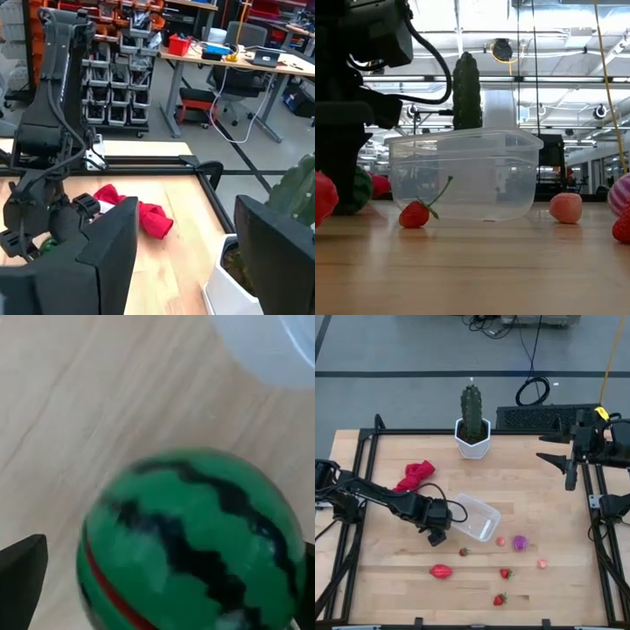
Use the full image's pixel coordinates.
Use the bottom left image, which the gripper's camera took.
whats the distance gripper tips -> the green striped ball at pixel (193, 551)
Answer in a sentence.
Measured from the fingertips, the green striped ball at pixel (193, 551) is 3.9 centimeters away.
